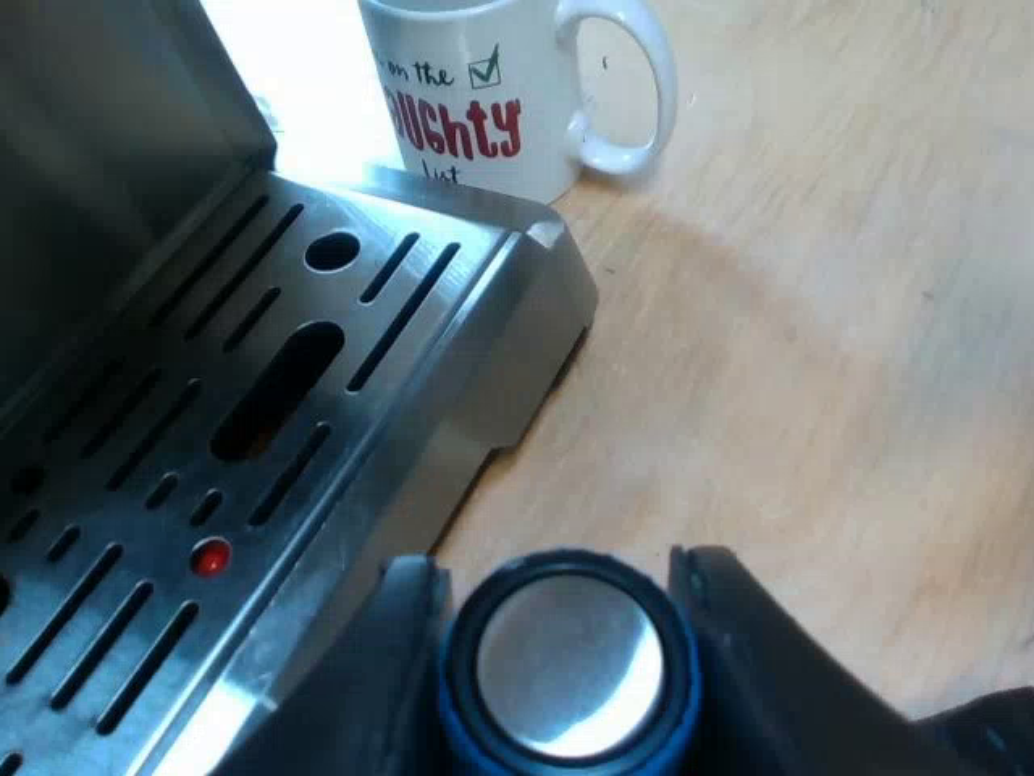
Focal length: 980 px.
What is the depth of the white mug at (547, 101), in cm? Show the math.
True span ≈ 11.2 cm
Endpoints: (386, 101), (674, 101)
Span in the image = 674 − 386 = 288 px
Distance = focal length × true span ÷ span in the image = 980 × 11.2 ÷ 288 = 38.1 cm
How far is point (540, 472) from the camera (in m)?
0.331
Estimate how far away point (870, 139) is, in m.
0.414
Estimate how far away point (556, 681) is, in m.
0.096
